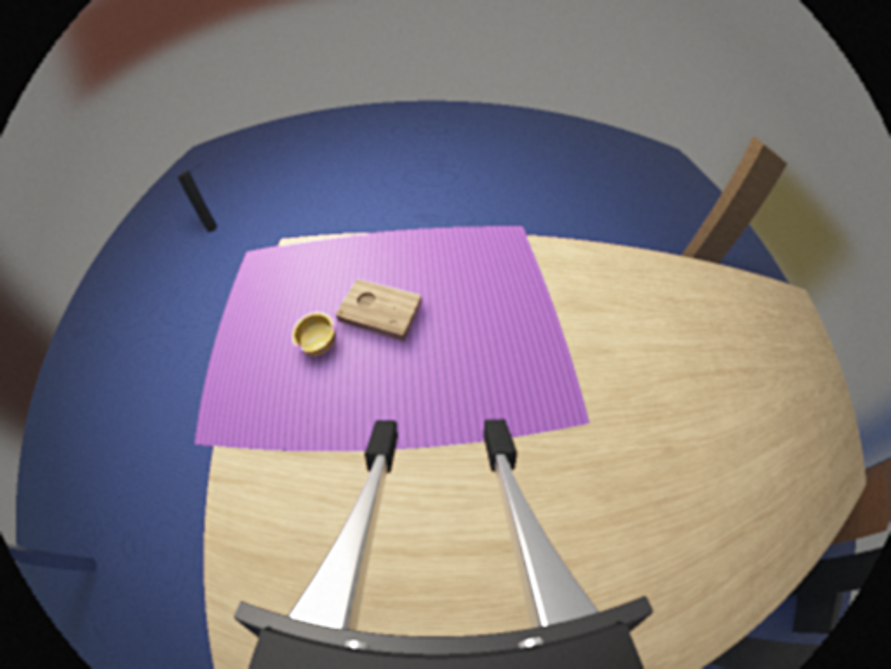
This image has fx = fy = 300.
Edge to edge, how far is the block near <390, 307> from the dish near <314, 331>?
9 mm
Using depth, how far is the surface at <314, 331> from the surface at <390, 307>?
132 mm
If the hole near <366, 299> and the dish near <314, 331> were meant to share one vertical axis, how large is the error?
99 mm
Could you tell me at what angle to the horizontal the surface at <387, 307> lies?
0°
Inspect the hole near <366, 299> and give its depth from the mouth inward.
10 mm
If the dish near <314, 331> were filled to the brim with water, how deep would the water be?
21 mm
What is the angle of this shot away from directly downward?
31°
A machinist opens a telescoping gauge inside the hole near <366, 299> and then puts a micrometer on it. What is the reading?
31 mm
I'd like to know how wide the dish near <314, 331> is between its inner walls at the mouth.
63 mm
